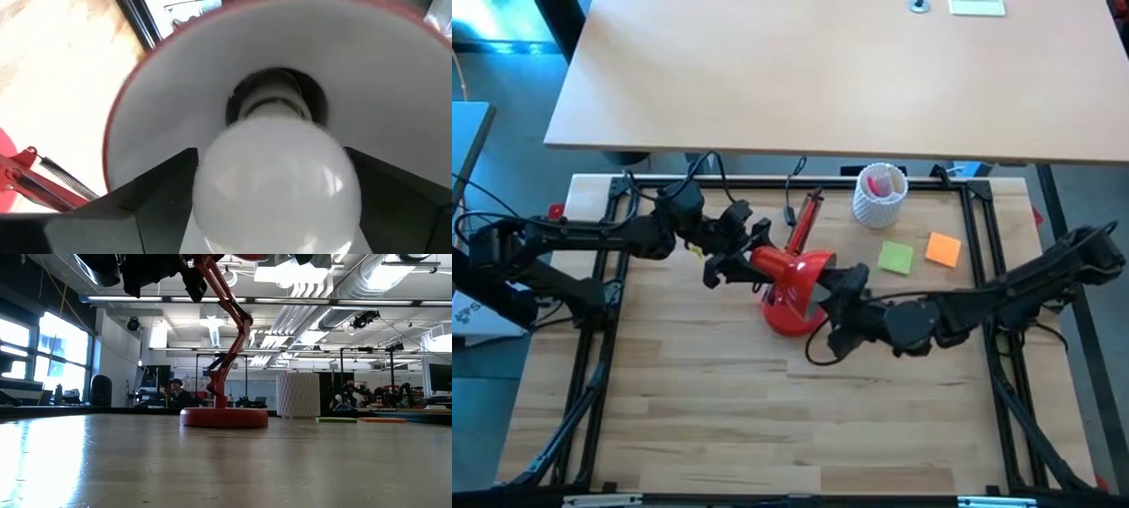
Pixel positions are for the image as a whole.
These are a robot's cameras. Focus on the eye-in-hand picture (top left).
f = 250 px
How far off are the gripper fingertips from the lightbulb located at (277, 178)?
It measures 35 millimetres.
